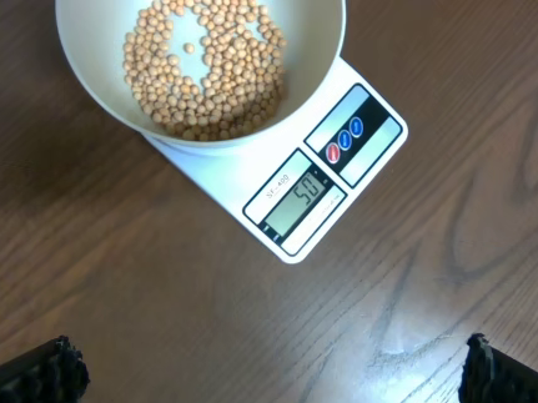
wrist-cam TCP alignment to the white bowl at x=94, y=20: 113 millimeters left and 77 millimeters up.
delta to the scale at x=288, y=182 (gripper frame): 10 millimeters right, 37 millimeters down and 226 millimeters forward.
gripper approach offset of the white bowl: 210 millimeters.
